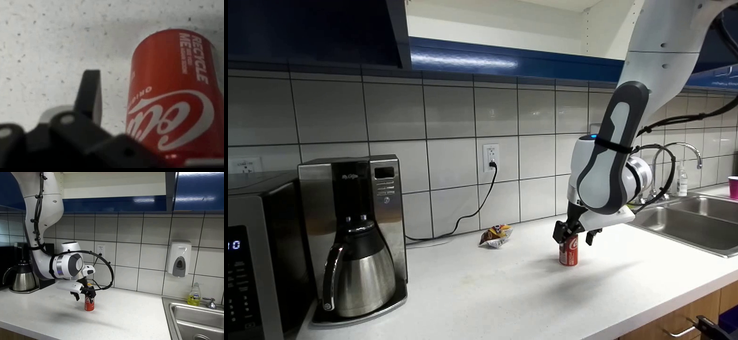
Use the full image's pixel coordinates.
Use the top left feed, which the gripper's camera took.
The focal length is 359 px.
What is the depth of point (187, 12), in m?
0.22
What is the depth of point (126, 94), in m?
0.26
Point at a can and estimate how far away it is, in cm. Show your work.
Pixel: (175, 84)
Edges: (126, 109), (220, 90)
Size in pixels = sqrt((220 - 126)^2 + (109 - 90)^2) = 96 px
Real size ≈ 5.1 cm
Depth = focal length * real size / size in pixels = 359 * 5.1 / 96 = 19.1 cm
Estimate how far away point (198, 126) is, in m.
0.16
